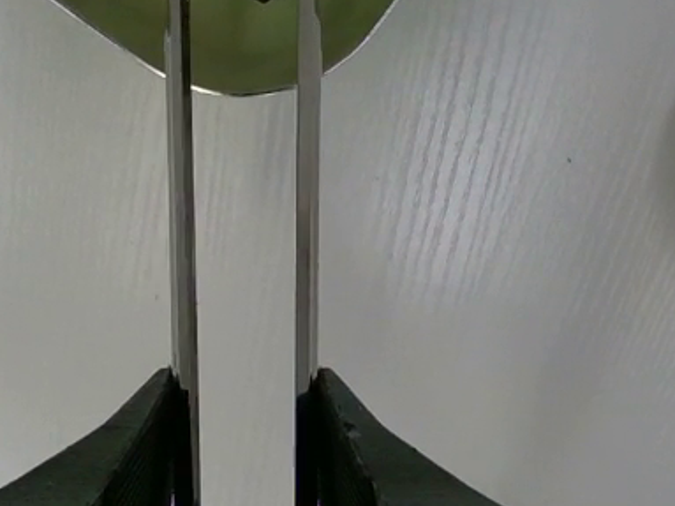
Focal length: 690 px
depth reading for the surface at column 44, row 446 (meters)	0.274
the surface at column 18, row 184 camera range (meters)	0.237
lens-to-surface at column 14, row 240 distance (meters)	0.244
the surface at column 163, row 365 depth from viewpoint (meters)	0.268
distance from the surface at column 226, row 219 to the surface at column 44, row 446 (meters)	0.127
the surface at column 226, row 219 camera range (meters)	0.247
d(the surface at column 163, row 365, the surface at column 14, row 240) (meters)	0.074
